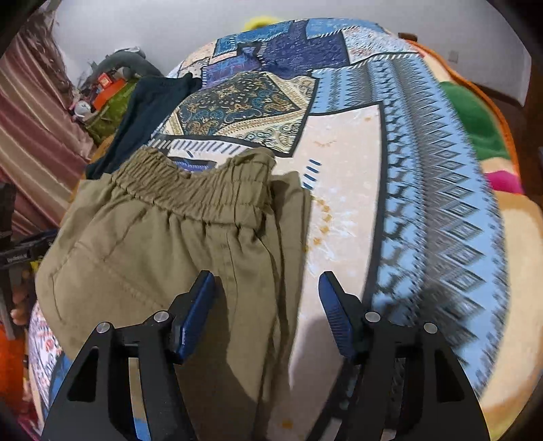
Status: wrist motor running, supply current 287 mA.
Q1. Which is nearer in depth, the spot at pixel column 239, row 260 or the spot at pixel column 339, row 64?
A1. The spot at pixel column 239, row 260.

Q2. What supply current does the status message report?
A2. 287 mA

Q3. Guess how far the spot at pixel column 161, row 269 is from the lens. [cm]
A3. Approx. 12.3 centimeters.

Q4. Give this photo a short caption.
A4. Garment lying on a patchwork-patterned bed

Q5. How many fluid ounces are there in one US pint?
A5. There are 16 US fluid ounces in one US pint.

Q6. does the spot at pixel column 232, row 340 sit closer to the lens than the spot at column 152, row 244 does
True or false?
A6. True.

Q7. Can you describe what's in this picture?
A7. A crumpled olive-brown garment with a gathered waistband lies on a colourful patchwork-patterned cover, with black gripper fingers in front and more fabric and clutter behind.

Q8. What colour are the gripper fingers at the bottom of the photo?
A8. The gripper fingers are black.

